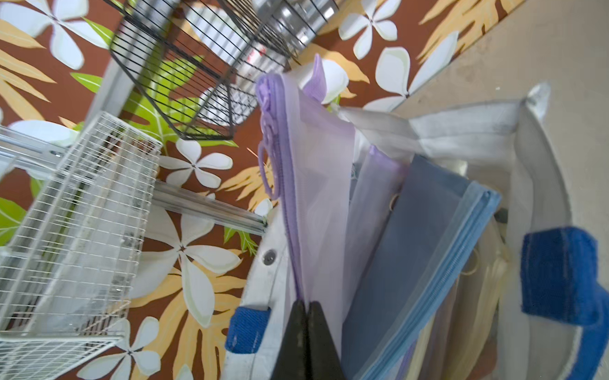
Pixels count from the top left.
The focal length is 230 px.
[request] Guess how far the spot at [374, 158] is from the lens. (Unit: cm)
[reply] about 21.6cm
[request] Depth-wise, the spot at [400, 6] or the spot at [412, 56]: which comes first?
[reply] the spot at [400, 6]
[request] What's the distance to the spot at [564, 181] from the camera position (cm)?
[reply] about 10.4cm
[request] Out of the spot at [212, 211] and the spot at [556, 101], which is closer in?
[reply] the spot at [556, 101]
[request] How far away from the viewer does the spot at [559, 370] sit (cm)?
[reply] about 9.3cm
